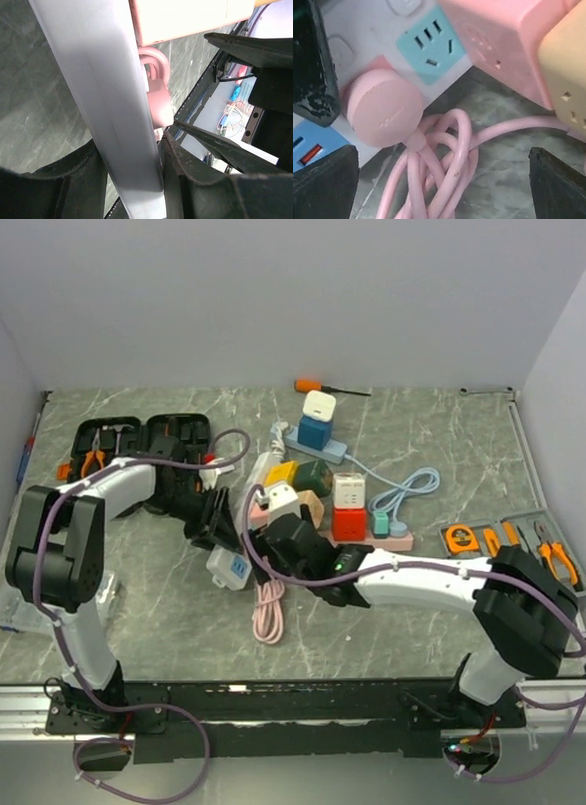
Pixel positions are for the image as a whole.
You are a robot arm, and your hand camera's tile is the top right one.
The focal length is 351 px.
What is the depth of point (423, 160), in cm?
20.0
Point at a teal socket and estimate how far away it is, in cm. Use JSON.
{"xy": [430, 43], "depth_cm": 17.5}
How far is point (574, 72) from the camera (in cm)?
12.1
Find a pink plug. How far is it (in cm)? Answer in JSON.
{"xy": [382, 108], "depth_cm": 16.2}
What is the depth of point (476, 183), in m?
0.236
